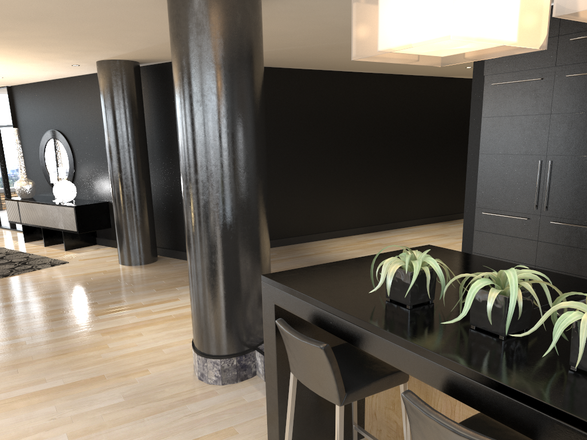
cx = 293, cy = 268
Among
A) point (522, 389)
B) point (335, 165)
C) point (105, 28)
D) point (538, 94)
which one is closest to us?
point (522, 389)

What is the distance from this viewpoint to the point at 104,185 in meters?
8.23

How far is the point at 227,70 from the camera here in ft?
10.5

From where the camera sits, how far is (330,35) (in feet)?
17.2

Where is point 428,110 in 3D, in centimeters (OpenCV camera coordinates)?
(249, -291, 935)

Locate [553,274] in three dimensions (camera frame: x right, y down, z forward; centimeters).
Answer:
(124, 3, 242)

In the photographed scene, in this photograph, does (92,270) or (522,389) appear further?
(92,270)

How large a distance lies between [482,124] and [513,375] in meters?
4.04

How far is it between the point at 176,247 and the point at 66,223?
6.50ft

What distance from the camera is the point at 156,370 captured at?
3.91 m

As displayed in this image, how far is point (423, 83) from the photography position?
9151 millimetres

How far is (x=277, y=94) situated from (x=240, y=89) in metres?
4.61

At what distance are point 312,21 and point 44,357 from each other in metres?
3.75

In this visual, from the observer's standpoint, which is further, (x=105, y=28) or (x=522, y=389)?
(x=105, y=28)

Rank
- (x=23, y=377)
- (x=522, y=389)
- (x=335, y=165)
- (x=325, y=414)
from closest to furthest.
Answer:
1. (x=522, y=389)
2. (x=325, y=414)
3. (x=23, y=377)
4. (x=335, y=165)

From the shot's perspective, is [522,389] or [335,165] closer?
[522,389]

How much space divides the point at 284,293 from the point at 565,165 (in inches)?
125

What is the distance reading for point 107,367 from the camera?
400cm

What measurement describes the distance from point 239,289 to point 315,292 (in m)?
1.41

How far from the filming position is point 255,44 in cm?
337

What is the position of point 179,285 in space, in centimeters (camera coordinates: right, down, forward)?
(-139, 20, 620)

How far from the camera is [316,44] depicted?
5745 mm

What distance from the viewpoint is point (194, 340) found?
12.4 feet
